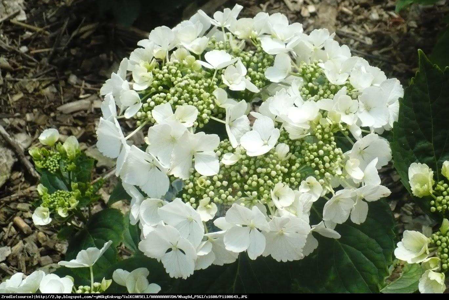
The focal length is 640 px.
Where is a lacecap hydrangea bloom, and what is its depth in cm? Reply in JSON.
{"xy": [246, 137], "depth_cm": 34.9}
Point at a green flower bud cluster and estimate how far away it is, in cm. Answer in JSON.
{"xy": [267, 171], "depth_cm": 34.6}
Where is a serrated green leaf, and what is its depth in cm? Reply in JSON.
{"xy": [443, 126], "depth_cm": 39.0}
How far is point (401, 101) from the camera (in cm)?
38.6
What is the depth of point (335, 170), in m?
0.35
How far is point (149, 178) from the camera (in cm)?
35.3
